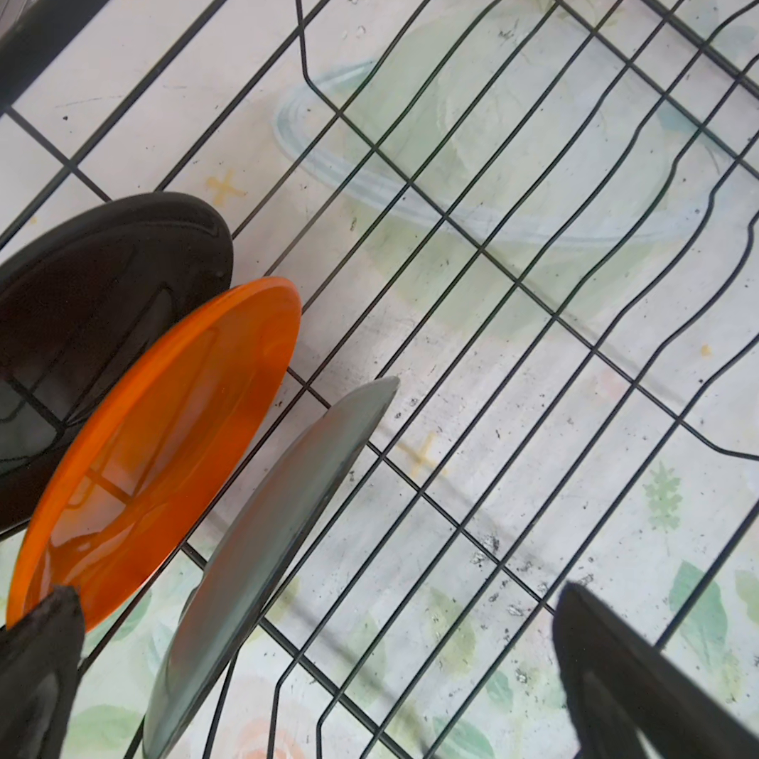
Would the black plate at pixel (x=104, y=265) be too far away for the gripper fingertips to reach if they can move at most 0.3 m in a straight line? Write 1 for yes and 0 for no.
0
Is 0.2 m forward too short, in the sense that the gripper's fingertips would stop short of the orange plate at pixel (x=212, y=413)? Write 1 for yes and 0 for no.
0
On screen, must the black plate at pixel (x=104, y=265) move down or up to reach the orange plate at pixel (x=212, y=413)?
Down
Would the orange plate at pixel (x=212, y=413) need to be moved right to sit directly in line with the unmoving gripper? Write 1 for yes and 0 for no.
1
